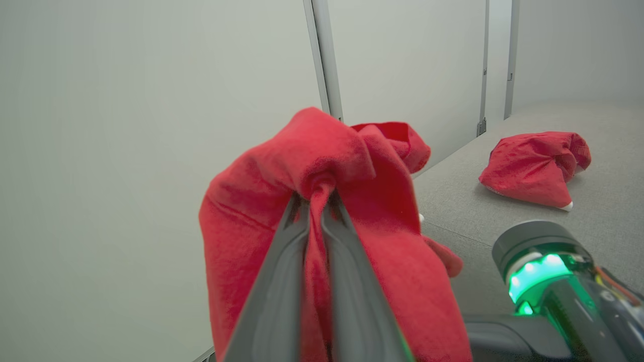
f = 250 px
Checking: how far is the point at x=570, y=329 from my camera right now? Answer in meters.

0.089 m

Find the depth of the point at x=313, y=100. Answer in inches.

26.1 in

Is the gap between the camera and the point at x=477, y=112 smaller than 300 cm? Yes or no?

Yes

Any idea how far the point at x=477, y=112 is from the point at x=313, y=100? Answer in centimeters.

116.4 cm

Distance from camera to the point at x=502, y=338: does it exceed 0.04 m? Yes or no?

Yes

